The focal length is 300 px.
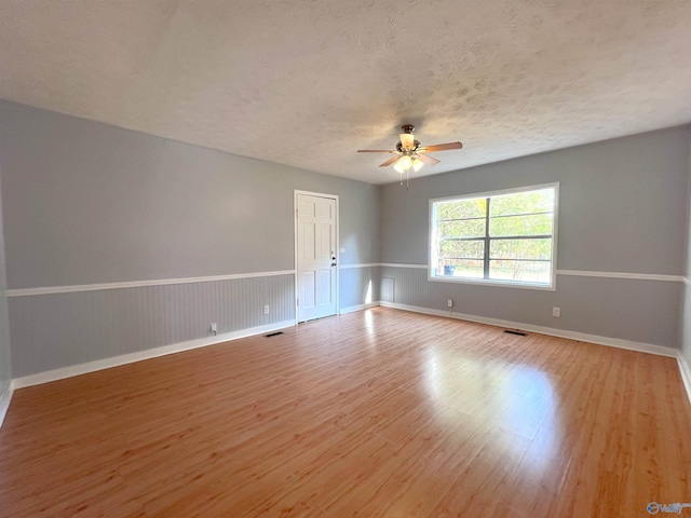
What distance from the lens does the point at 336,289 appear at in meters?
5.77

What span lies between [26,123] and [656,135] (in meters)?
6.74

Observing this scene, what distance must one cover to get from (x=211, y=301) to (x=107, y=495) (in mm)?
2639

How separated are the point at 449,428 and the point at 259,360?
219 centimetres

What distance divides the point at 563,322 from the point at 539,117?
2.88 metres

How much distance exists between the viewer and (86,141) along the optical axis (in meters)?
3.10

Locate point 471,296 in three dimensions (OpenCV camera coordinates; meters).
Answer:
(2.19, 0.65, 5.20)

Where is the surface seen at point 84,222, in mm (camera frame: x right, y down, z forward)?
(-2735, -379, 3125)

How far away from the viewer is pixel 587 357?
3506 millimetres

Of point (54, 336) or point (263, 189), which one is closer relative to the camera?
point (54, 336)

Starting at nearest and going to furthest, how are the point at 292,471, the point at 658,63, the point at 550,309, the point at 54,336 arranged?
the point at 292,471 < the point at 658,63 < the point at 54,336 < the point at 550,309

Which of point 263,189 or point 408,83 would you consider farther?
point 263,189

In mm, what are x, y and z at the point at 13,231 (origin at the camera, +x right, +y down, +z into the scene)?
(-3077, -255, 2762)

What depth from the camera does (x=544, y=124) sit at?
10.8 feet

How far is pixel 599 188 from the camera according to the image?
155 inches

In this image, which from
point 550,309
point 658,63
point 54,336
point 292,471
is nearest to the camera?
point 292,471

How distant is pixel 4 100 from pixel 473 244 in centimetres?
600

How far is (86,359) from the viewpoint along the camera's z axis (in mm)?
3145

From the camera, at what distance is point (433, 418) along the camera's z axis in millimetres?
2309

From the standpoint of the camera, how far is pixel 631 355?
3.56 m

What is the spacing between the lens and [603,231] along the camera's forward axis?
3.94 metres

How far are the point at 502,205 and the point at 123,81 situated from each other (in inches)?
198

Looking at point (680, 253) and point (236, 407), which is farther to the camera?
point (680, 253)
